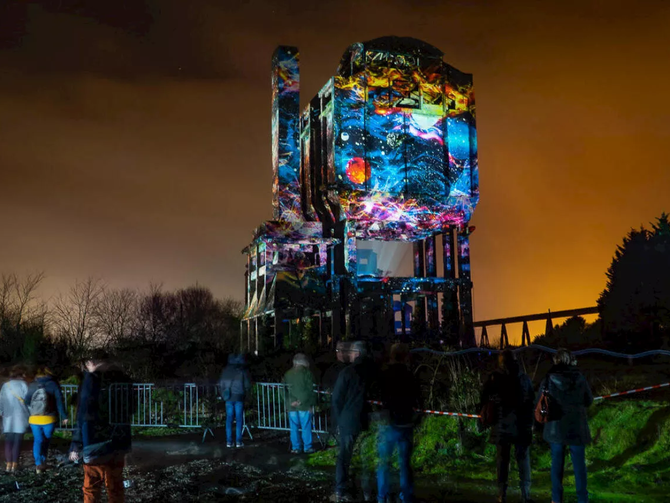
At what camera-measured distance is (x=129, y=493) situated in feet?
30.1

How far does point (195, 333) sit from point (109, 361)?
68290mm

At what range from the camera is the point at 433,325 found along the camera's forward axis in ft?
136

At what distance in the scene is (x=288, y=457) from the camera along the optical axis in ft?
38.9

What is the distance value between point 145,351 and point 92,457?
75.0 ft

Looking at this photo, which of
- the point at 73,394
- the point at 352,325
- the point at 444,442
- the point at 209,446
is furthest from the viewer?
the point at 352,325

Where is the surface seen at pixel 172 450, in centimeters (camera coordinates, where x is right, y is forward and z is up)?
(-336, 1367, -412)

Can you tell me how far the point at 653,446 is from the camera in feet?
30.4

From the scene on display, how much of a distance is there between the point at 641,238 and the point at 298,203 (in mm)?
35612

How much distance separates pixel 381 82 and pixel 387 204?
7.62 meters

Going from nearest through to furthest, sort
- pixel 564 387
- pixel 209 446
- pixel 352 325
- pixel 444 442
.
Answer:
pixel 564 387, pixel 444 442, pixel 209 446, pixel 352 325

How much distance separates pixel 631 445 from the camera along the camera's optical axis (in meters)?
9.55

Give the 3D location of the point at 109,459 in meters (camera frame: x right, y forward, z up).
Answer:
(-2.35, 6.87, -2.16)

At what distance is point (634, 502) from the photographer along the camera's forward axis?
765 cm

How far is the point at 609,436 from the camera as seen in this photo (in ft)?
32.4

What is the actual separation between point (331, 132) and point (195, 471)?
33.0 meters

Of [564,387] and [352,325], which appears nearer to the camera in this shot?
[564,387]

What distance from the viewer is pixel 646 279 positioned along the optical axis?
15.2 m

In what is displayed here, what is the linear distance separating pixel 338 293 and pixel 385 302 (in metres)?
3.23

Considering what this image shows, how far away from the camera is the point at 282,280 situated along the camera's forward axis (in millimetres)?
44862

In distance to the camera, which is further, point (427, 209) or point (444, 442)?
point (427, 209)

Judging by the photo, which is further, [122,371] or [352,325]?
[352,325]

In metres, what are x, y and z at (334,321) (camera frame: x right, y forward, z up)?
(-0.03, 40.63, -4.29)
